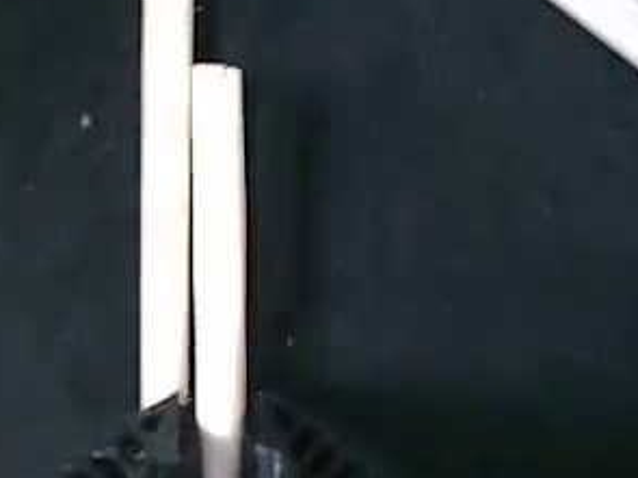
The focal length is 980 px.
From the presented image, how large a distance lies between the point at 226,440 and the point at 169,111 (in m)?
0.043

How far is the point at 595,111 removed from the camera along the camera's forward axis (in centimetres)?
12.7

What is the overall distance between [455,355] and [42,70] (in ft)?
0.211

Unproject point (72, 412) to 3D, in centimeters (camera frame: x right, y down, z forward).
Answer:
(-3.3, 2.3, 12.8)

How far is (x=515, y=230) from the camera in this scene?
5.09 inches

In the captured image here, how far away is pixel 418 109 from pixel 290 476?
0.048 m

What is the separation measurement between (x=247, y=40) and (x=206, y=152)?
0.015 meters

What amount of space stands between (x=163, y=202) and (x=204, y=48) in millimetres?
20

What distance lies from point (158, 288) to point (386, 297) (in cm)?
3.0

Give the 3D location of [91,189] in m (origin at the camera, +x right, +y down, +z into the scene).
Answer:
(-0.029, -0.006, 0.123)

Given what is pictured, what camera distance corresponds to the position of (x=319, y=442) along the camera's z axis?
11.5cm

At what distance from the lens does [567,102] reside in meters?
0.127

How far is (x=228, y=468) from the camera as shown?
127 millimetres

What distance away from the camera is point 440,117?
0.412 ft

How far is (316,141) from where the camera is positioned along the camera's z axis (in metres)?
0.124

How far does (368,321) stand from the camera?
0.425 feet

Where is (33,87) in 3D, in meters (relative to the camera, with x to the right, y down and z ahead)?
(-0.035, -0.018, 0.120)

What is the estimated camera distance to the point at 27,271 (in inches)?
4.88
